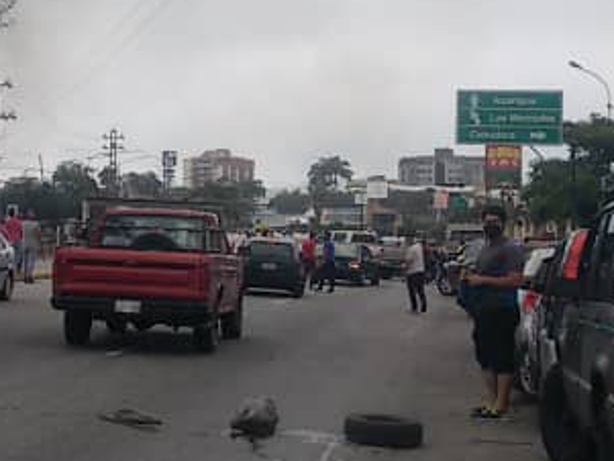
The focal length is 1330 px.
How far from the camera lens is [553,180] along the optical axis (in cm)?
6509

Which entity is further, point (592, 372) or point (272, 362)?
point (272, 362)

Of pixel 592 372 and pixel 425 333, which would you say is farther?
pixel 425 333

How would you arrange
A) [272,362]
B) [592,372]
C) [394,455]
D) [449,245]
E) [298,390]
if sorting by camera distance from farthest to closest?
1. [449,245]
2. [272,362]
3. [298,390]
4. [394,455]
5. [592,372]

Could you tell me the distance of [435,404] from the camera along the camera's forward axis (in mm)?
13510

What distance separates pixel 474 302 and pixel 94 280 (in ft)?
19.8

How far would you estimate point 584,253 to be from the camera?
935cm

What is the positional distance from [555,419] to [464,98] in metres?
46.3

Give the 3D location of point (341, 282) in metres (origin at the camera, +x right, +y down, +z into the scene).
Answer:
(1.12, 1.80, 47.91)

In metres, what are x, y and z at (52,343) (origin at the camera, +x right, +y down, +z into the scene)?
(-3.34, 1.51, 17.39)

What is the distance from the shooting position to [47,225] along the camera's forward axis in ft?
206

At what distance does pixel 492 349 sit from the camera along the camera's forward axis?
1216cm

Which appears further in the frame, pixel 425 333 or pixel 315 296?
pixel 315 296

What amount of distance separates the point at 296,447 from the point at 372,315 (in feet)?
58.0

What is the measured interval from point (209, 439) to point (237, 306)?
940 cm

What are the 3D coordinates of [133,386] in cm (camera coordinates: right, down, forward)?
(-174, 157, 1341)

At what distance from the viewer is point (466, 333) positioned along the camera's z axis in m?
24.0

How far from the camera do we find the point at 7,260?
2739 cm

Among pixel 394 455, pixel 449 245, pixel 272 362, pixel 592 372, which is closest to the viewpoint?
pixel 592 372

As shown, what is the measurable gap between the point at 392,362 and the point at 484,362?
5441 millimetres

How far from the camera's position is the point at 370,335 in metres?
22.0

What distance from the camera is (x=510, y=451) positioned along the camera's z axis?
1079 centimetres

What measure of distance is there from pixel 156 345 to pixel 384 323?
8.10 m
